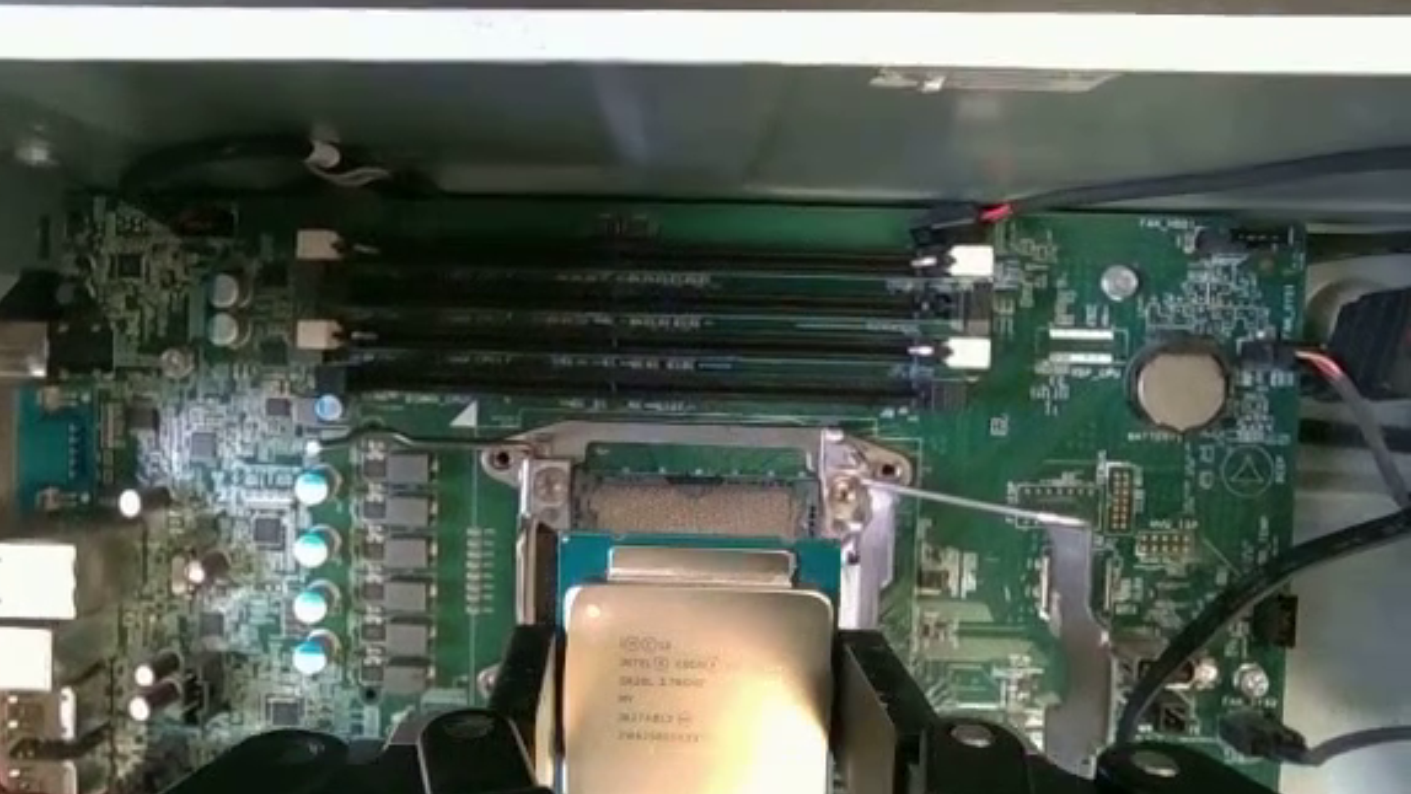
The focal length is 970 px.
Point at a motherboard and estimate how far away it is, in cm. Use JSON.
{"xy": [333, 426], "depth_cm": 24.2}
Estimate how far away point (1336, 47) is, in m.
0.08
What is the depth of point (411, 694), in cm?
23.7
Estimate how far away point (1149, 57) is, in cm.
8.2
